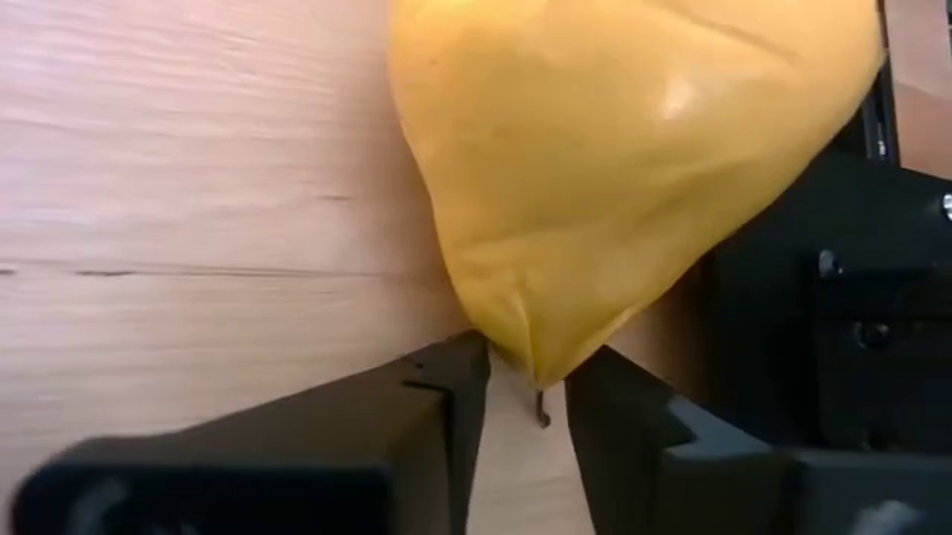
Input: what's the in-plane offset to the yellow fruit near x=625, y=164 from the tool tip's line
Measure in centimetres. Use signs: + is right and up.
Output: (1.1, 4.5)
